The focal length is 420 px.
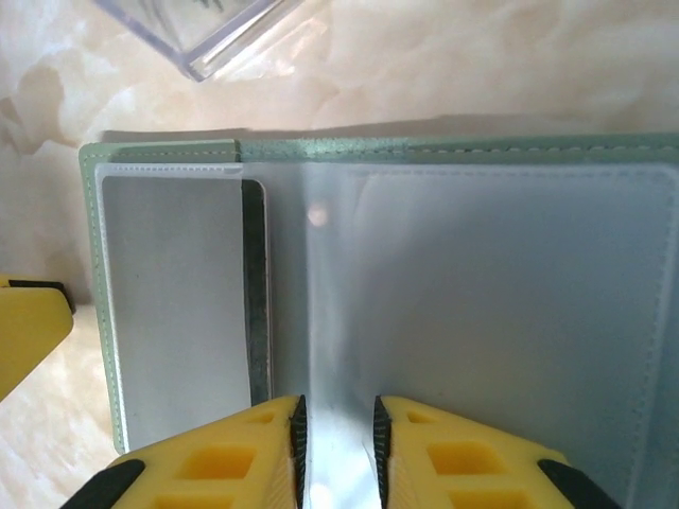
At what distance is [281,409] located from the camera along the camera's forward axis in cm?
8.1

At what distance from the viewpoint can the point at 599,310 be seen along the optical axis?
0.073 meters

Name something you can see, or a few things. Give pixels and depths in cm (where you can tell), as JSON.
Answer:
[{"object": "marbled table", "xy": [488, 64], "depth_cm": 7.4}, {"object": "grey card", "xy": [175, 302], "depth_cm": 11.9}, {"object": "clear tray", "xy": [213, 36]}, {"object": "card holder", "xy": [477, 298], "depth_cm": 8.2}]

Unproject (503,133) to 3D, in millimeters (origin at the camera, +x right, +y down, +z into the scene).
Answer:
(30, -23, 75)

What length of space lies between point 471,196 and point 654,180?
0.029m

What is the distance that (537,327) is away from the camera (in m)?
0.078

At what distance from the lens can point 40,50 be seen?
13.2 cm

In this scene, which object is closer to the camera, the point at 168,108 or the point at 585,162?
the point at 585,162

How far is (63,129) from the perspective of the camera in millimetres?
135

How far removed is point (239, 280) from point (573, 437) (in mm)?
81

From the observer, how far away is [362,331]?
0.314 ft

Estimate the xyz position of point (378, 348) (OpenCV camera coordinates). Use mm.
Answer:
(9, 20, 95)

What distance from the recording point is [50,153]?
0.460 feet

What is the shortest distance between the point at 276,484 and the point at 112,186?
4.03 inches

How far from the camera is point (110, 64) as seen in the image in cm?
11.9

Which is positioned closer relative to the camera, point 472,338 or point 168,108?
point 472,338

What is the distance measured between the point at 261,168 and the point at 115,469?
0.222 feet
